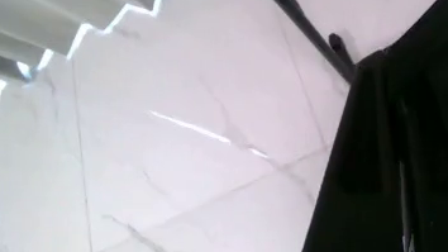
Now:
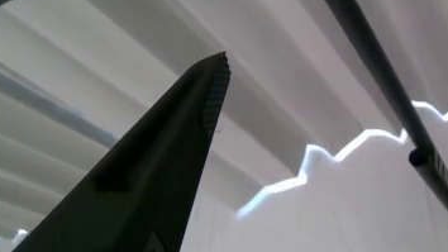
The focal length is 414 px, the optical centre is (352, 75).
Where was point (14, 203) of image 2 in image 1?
out of view
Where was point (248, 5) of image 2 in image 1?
out of view
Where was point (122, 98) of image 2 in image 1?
out of view
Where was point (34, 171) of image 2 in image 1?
out of view
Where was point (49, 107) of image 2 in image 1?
out of view
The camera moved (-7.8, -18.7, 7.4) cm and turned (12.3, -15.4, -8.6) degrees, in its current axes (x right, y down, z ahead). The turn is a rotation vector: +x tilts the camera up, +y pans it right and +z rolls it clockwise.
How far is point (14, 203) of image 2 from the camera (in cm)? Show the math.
Match in image 1: out of view, so can't triangulate
Depth ≈ 142.6 cm
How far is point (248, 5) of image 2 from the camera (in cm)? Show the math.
Match in image 1: out of view, so can't triangulate
Depth ≈ 85.4 cm
